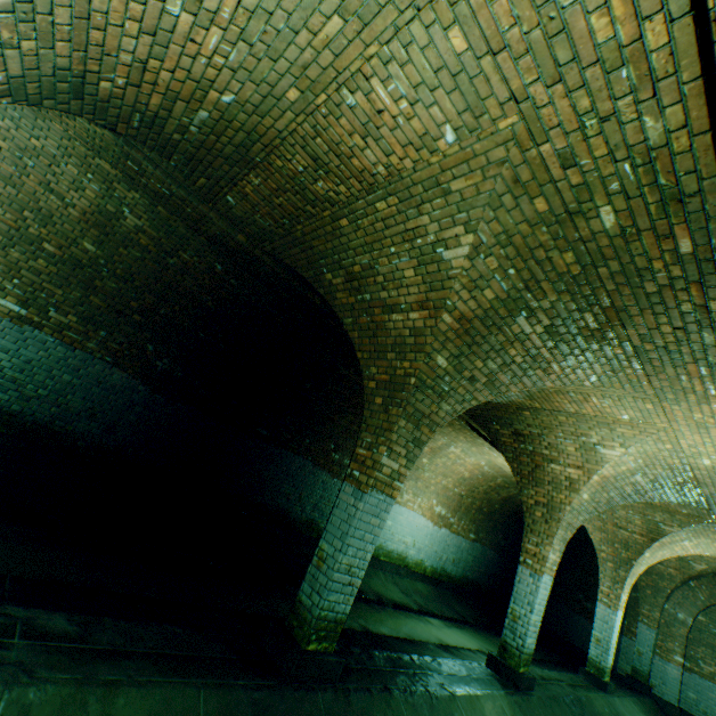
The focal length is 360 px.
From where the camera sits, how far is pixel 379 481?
413 cm

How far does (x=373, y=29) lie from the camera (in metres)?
2.30

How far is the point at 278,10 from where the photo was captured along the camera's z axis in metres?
2.29

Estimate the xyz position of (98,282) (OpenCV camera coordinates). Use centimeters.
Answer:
(-455, -133, 637)

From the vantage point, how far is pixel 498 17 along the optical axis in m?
1.93

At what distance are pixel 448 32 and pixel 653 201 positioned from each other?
1.70 meters

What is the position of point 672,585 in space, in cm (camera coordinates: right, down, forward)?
(1030, 746, 1205)

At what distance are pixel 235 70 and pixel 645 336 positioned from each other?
435 cm

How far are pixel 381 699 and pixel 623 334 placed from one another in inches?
184

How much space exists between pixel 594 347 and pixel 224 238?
5.24 m

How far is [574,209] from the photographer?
272 cm

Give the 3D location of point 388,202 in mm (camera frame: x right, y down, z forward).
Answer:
(295, -1519, 3562)

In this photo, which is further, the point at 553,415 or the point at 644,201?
the point at 553,415

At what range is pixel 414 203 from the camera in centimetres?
340

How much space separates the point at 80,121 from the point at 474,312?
5236mm

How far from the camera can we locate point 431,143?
2.86m

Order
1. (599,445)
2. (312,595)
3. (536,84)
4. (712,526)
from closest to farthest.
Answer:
(536,84) → (312,595) → (599,445) → (712,526)

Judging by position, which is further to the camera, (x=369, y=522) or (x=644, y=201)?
(x=369, y=522)

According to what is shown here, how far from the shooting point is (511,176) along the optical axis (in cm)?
275

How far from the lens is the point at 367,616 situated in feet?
25.9

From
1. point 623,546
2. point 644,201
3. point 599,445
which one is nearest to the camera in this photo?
point 644,201

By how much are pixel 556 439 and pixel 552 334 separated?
3591 millimetres

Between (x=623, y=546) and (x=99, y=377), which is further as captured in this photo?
(x=623, y=546)
